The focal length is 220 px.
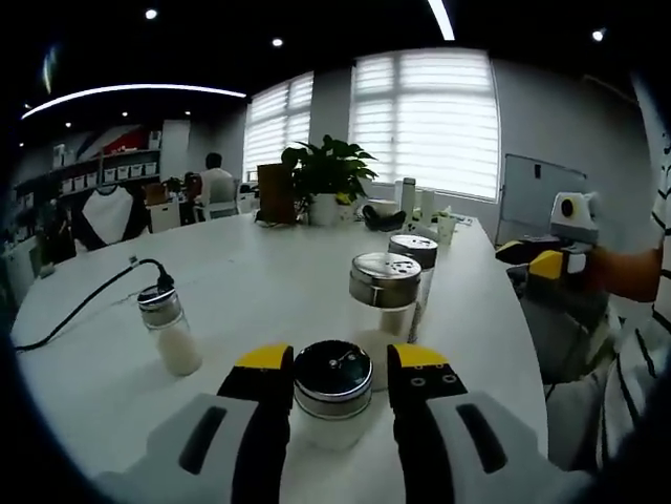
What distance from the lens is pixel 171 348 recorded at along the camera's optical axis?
0.470ft

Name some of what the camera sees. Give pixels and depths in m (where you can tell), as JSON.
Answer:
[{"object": "black cable", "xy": [79, 308]}, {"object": "perforated-lid jar", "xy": [384, 302], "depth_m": 0.142}, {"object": "white table", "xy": [263, 275], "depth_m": 0.404}, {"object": "potted plant", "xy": [328, 179], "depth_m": 0.817}, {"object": "small seasoning bottle", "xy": [332, 385], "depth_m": 0.092}, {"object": "small white-filled bottle", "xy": [170, 333], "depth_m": 0.142}]

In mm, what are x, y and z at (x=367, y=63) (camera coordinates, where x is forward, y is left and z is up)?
(2029, -309, 2324)

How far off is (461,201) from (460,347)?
206.3 cm

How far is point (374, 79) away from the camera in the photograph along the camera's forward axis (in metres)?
2.058

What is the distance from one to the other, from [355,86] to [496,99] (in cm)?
167.4

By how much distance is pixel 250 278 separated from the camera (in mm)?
387

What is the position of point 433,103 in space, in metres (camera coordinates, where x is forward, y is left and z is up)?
(1.808, -0.954, 1.530)

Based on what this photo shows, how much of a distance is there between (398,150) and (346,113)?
82.7 cm

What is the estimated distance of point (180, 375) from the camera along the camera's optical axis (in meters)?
0.152

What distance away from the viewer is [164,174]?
3.201 meters

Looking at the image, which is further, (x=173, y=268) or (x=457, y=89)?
(x=457, y=89)

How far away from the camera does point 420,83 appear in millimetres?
1796

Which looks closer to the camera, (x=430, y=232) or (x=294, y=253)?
(x=294, y=253)

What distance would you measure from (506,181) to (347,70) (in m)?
2.280

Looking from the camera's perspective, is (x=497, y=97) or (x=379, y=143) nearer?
(x=497, y=97)

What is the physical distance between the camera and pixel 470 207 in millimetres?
1879

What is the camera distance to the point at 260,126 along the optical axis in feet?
10.793
